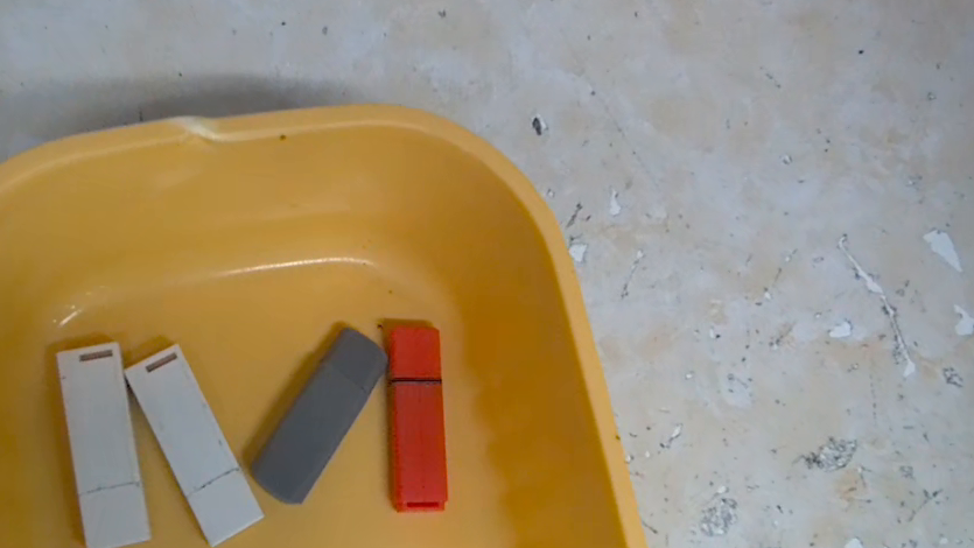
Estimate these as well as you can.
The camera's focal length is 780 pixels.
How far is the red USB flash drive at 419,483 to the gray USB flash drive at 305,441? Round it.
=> ~4 cm
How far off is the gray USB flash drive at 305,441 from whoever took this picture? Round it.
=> ~24 cm
